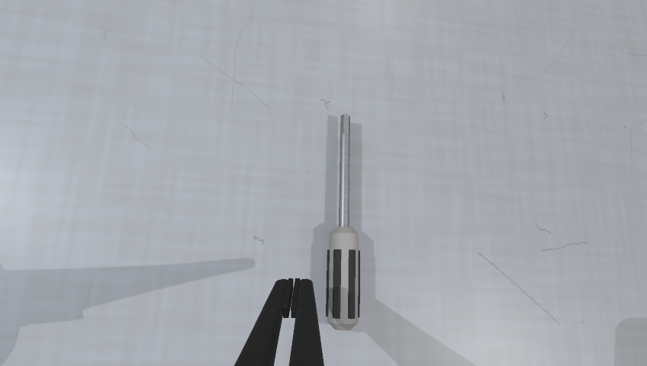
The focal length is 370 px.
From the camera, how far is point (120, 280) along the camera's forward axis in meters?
0.154

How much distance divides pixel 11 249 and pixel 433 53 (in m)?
0.216

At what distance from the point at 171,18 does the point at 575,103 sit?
0.733 ft

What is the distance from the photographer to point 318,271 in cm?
16.9

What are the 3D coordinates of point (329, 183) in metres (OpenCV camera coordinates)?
(0.003, 0.000, 0.178)

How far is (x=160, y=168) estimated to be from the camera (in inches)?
6.56

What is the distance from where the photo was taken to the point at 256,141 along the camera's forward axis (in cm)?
17.7

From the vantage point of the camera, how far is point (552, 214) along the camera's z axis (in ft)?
0.642

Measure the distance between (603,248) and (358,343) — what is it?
0.461 ft

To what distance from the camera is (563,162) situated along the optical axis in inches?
8.02

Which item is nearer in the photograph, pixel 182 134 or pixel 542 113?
pixel 182 134

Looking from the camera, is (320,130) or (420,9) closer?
(320,130)

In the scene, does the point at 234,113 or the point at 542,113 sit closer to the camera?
the point at 234,113

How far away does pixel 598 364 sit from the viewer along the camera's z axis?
182 millimetres

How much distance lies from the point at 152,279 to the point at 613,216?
0.234 meters

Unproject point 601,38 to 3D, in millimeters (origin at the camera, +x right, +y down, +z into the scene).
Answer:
(169, -88, 228)

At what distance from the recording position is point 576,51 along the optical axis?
222 mm

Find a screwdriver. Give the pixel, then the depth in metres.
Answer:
[343, 250], 0.159 metres
